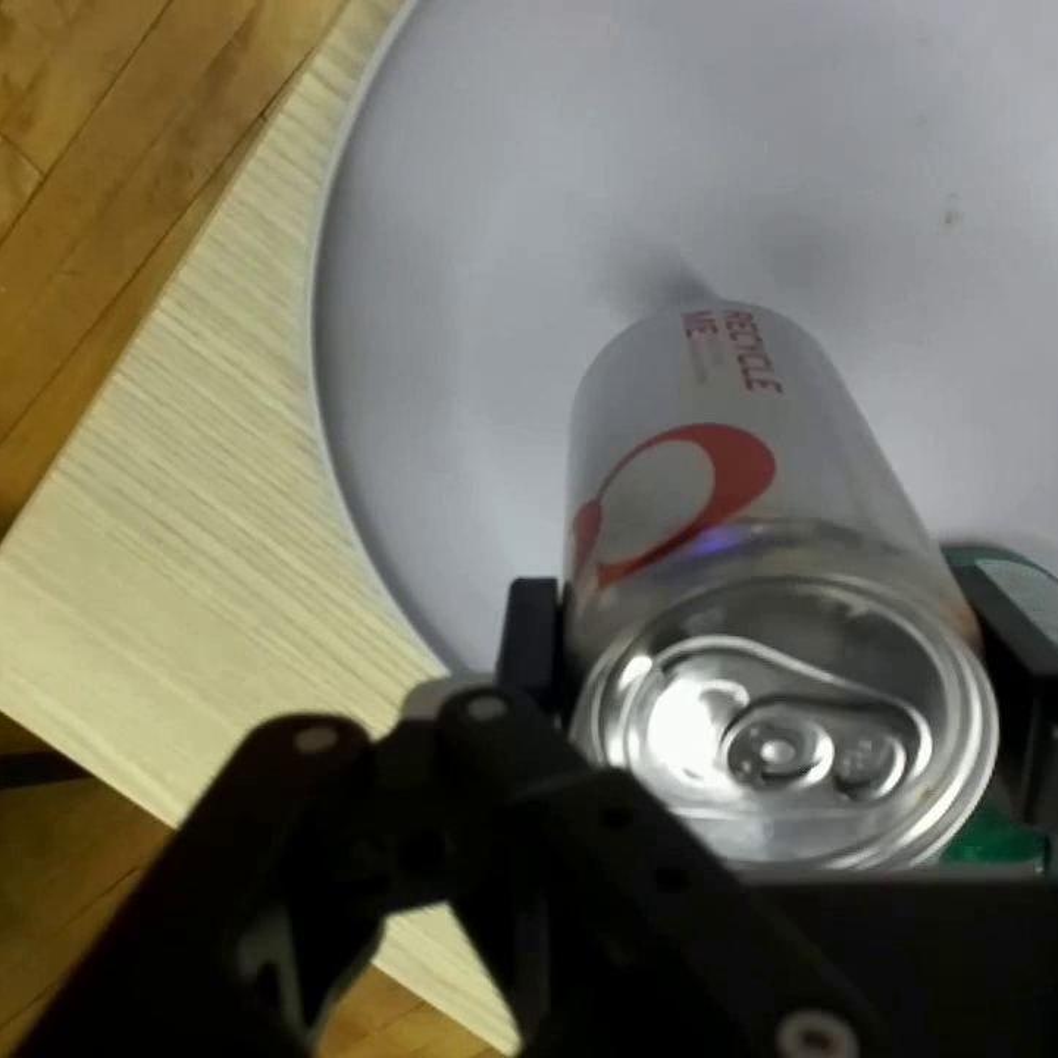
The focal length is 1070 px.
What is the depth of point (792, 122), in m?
0.23
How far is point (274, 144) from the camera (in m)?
0.26
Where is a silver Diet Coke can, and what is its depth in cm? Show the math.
Position in the image: (770, 626)
Endpoints: (568, 595), (951, 577)
Span in pixels = √((951 - 568)² + (595 - 577)²) = 383 px
Actual span ≈ 5.0 cm
Distance = focal length × actual span / span in pixels = 1070 × 5.0 / 383 = 14.0 cm
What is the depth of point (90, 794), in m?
1.40
